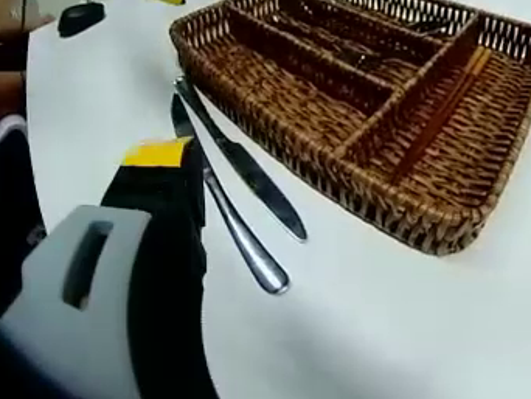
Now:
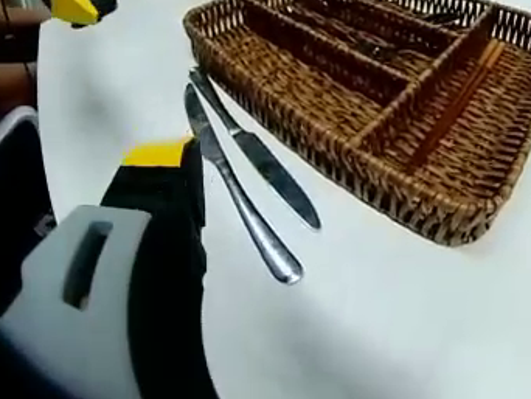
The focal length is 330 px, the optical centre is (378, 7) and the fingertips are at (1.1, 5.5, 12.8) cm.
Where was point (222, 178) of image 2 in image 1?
[208, 188]
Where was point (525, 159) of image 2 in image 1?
[511, 167]
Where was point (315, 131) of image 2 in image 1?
[300, 141]
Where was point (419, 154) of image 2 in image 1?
[405, 163]
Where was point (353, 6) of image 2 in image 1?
[338, 16]
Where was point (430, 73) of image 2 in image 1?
[415, 82]
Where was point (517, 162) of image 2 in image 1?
[504, 170]
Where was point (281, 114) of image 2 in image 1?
[266, 123]
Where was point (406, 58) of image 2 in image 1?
[391, 66]
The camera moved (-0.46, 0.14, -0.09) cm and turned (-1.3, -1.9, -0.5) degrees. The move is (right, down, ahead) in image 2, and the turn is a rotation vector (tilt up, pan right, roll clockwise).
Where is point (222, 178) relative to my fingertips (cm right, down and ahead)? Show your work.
Same point in image 1: (208, 188)
Lens distortion: too large to triangulate
Estimated depth ≈ 20.3 cm
Right of the camera ≈ -11.7 cm
Down from the camera ≈ 12.9 cm
From the fingertips = (right, down, depth) − fingertips = (-11.7, 12.9, 20.3) − (1.1, 5.5, 12.8) = (-12.8, 7.4, 7.5) cm
Between the fingers? no
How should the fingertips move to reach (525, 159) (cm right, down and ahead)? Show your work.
Same point in image 1: (511, 167)
Lens distortion: too large to triangulate
Estimated depth ≈ 17.0 cm
Right of the camera ≈ 8.9 cm
Down from the camera ≈ 9.2 cm
From the fingertips = (right, down, depth) − fingertips = (8.9, 9.2, 17.0) − (1.1, 5.5, 12.8) = (7.8, 3.7, 4.2) cm
Between the fingers? no
